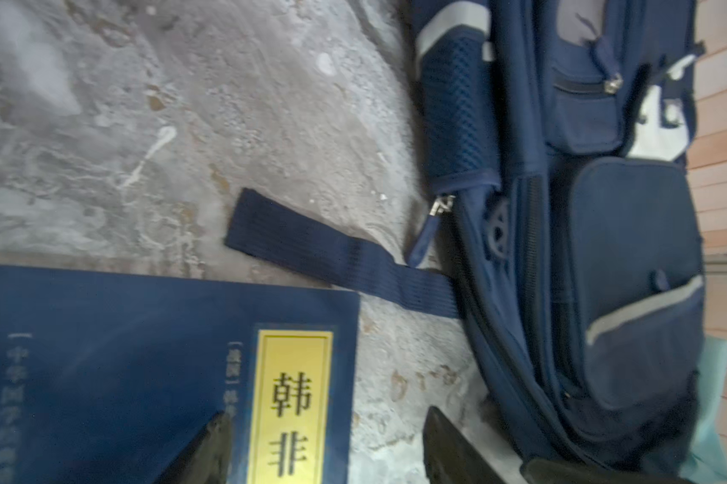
Suppose a fan blew on the blue book from the side that faces the centre of the picture. Which way would it get pushed, left or right?
(A) right (B) left

B

If the image were rotated a full 360 degrees, which side would the blue book be on, right or left?
(A) right (B) left

B

